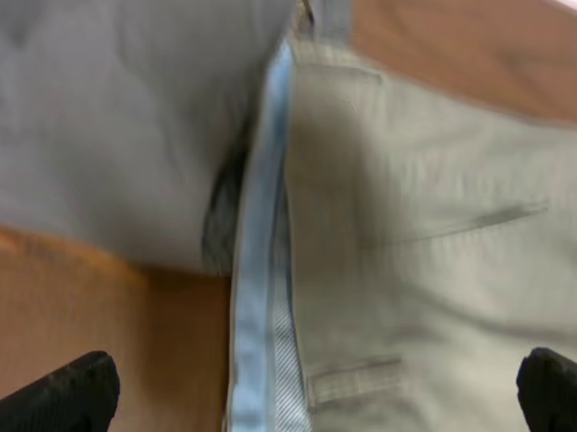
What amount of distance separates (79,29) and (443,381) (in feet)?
0.83

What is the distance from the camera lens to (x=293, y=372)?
19.0 centimetres

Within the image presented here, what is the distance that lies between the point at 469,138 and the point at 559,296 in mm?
123

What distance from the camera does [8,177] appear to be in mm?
191

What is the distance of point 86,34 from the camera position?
0.639ft

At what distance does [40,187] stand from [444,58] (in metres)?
0.28

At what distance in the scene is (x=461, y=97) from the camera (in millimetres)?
311

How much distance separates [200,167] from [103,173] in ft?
0.13

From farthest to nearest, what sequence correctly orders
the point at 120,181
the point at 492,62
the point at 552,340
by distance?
the point at 492,62 > the point at 552,340 > the point at 120,181

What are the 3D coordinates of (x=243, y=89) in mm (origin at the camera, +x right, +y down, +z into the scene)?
(-20, -58, 200)

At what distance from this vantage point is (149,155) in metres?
0.18

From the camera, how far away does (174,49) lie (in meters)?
0.19

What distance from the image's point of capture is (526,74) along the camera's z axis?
0.34 meters

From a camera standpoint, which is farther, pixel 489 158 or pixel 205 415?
pixel 489 158

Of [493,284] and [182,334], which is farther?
[493,284]

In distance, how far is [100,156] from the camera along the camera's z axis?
18.5cm

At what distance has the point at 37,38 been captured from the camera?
7.88 inches

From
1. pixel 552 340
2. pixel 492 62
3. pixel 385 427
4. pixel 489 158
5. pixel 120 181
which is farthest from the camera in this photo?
pixel 492 62

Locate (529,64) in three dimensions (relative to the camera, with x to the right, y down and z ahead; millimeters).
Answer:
(201, -127, 342)

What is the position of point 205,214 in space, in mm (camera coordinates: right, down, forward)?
(-35, -1, 186)

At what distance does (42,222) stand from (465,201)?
0.785 ft

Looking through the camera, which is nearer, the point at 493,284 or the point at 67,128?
the point at 67,128

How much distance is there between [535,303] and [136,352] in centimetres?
23.8
